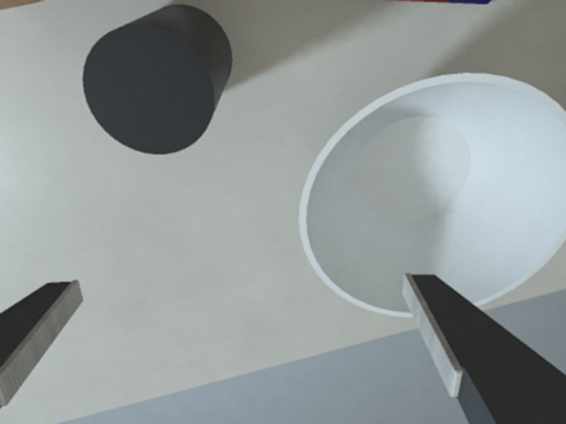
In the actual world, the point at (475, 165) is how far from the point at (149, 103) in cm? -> 18.0cm
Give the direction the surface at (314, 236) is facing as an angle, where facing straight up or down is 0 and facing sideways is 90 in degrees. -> 65 deg
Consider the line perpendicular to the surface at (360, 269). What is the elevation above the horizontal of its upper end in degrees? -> 31 deg
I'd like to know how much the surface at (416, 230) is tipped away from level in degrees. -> 52 deg
